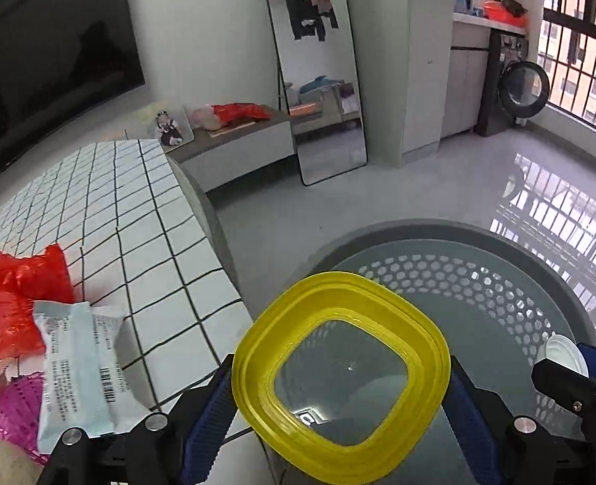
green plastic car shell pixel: Not in frame.
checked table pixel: (144, 221)
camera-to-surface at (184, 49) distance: 115 centimeters.
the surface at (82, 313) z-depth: 17 centimeters.
